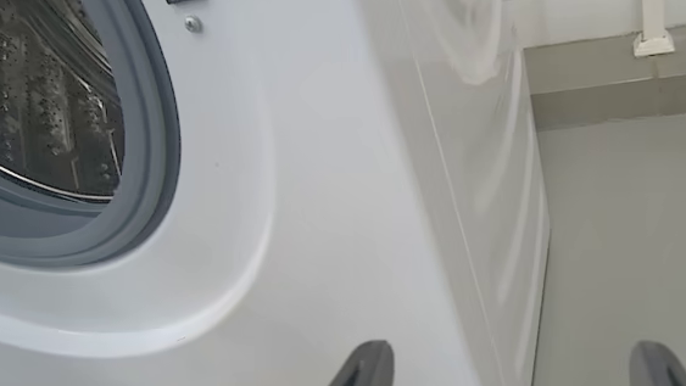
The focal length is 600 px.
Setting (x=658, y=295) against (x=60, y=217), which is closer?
(x=60, y=217)

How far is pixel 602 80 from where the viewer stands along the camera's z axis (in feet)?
3.281

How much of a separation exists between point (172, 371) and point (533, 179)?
416 millimetres

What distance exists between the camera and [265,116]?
1.134 feet

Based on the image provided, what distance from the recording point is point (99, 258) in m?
0.477

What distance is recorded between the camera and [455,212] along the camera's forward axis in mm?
375

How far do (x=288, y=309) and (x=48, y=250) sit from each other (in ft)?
0.619

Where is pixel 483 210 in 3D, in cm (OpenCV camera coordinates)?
(10.2, 1.2, 43.8)

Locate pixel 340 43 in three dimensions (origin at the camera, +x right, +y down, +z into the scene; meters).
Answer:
(0.000, -0.069, 0.298)

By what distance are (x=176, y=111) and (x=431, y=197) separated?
154mm

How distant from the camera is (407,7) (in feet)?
1.080

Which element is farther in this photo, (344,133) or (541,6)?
(541,6)

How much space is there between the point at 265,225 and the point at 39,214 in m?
0.211

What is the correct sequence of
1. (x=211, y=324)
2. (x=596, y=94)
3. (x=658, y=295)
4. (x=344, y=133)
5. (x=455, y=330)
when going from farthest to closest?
(x=596, y=94), (x=658, y=295), (x=211, y=324), (x=455, y=330), (x=344, y=133)

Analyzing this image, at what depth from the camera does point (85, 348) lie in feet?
1.715

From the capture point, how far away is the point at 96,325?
0.521m

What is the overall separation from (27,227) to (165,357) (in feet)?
0.445

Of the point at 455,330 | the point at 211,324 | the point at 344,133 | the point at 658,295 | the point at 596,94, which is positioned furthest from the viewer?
the point at 596,94

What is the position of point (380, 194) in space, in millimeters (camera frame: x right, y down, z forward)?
(21, 1, 336)

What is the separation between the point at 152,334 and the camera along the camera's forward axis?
49.7 centimetres

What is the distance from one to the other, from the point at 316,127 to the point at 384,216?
60 millimetres

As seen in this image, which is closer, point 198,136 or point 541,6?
point 198,136

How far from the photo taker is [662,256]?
0.670m
